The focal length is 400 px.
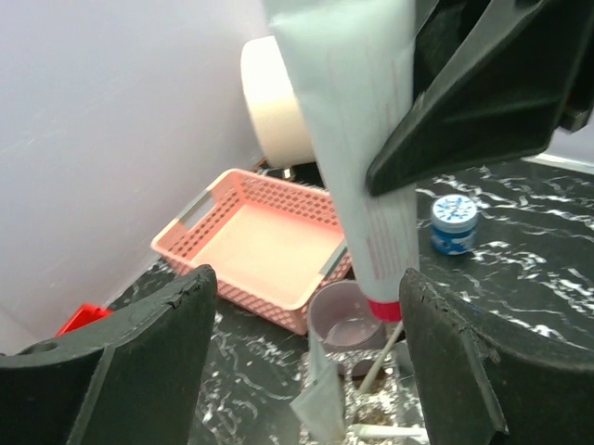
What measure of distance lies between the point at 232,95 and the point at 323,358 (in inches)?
23.54

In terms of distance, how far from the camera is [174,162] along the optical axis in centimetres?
73.9

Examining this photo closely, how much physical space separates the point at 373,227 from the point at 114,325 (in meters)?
0.106

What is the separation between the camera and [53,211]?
1.965 feet

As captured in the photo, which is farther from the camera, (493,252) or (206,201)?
(206,201)

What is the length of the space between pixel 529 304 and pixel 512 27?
49.5cm

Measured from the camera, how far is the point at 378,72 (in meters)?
0.133

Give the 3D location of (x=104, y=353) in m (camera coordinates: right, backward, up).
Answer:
(-0.034, -0.071, -0.023)

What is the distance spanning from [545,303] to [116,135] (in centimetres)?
67.5

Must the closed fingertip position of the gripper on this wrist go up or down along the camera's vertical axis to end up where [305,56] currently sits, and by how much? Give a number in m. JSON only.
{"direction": "up", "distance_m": 0.073}

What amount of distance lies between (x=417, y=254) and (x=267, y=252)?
0.515m

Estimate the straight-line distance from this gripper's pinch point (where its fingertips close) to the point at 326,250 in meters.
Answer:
0.517

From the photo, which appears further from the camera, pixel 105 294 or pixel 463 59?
pixel 105 294

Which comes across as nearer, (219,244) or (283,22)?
(283,22)

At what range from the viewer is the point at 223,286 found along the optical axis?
0.588 m

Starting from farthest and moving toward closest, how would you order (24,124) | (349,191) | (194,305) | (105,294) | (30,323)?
(105,294) → (30,323) → (24,124) → (349,191) → (194,305)

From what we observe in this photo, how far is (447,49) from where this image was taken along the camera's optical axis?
0.156m

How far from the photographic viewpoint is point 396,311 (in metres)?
0.201

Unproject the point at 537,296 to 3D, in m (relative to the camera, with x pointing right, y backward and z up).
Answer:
(0.327, -0.526, -0.100)

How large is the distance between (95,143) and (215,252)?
0.257 m

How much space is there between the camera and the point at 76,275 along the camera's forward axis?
649mm

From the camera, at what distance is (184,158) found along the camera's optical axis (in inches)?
29.72

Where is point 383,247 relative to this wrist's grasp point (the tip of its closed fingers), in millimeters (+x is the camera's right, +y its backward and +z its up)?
(34, -23, 8)

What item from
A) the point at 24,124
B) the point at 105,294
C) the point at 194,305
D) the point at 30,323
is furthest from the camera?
the point at 105,294

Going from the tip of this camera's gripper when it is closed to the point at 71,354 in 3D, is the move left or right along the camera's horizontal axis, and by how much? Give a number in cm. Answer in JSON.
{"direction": "left", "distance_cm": 4.1}

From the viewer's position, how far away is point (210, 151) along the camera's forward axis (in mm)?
802

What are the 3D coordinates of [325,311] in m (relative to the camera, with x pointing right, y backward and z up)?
(0.035, -0.486, -0.109)
